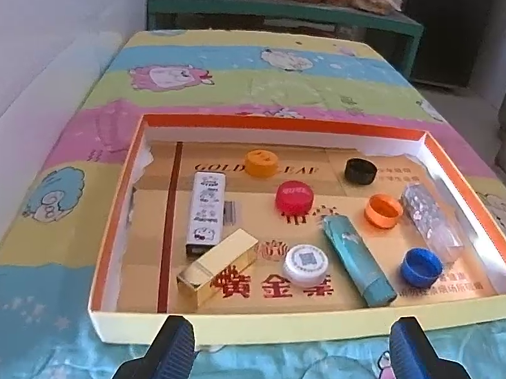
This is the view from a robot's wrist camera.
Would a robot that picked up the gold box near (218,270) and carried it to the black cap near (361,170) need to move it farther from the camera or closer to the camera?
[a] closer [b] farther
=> [b] farther
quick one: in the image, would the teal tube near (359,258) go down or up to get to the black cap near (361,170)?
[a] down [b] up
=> [b] up
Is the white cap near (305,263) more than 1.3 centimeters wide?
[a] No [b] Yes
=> [b] Yes
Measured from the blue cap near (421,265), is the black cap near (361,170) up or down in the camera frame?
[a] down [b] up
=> [b] up
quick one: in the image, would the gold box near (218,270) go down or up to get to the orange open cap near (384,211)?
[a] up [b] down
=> [a] up
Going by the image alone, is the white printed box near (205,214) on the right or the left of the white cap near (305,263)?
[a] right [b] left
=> [b] left
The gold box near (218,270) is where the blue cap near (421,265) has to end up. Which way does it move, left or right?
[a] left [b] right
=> [a] left
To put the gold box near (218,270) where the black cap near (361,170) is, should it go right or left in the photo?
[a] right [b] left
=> [a] right
